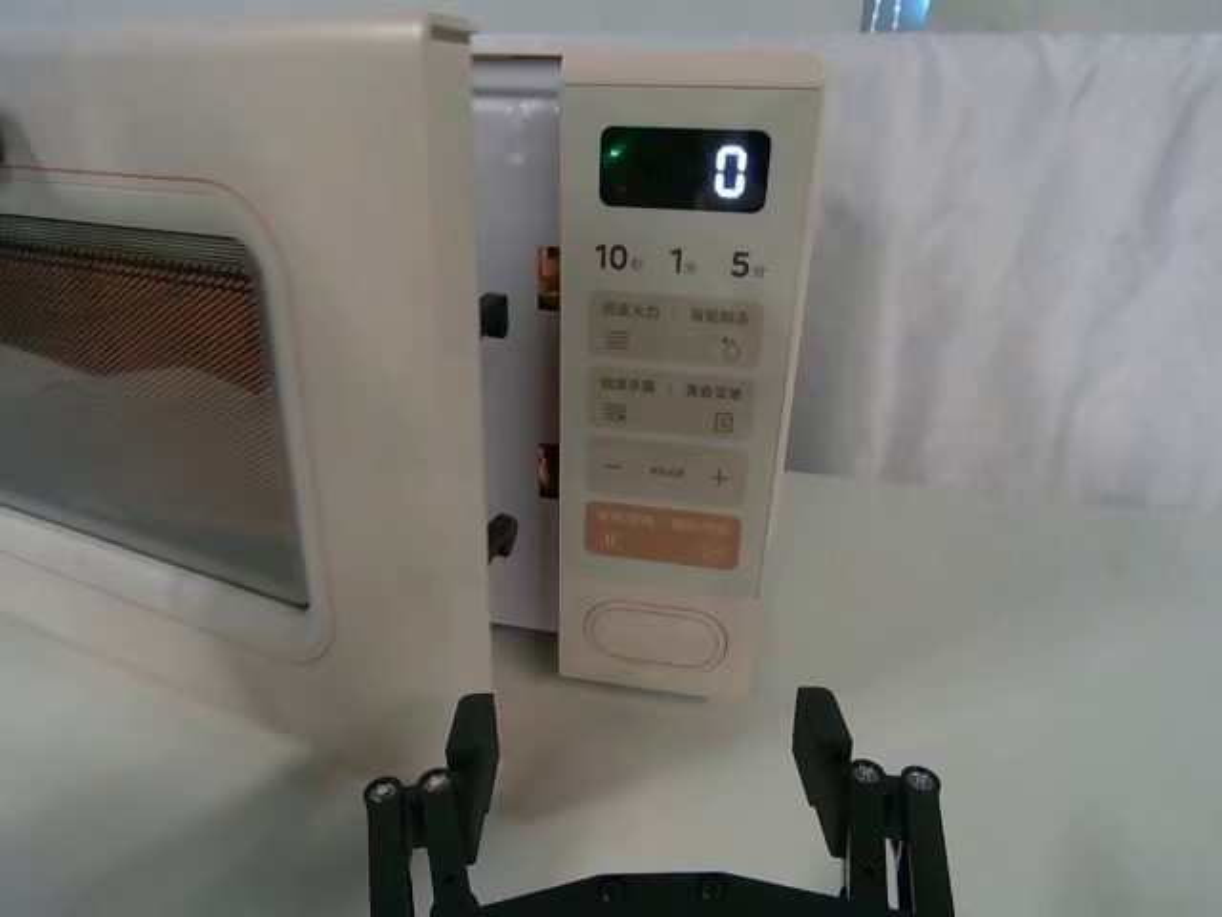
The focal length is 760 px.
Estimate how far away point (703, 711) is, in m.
0.326
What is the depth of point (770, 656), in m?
0.362
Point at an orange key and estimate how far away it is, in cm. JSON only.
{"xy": [659, 533], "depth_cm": 28.5}
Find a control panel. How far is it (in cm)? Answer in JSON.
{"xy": [678, 383], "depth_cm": 26.1}
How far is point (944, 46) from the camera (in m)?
0.519
